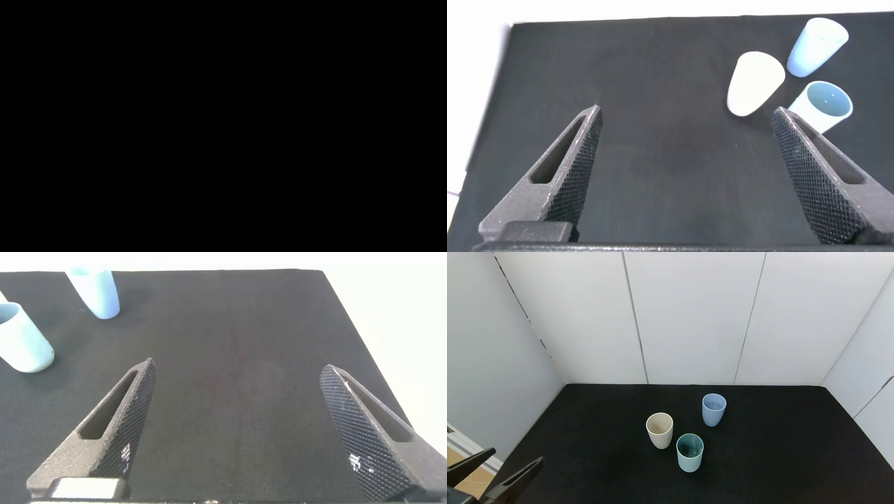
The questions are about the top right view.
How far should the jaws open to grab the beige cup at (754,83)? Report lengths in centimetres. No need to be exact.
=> 8
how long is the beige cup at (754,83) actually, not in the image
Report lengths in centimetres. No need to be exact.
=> 11
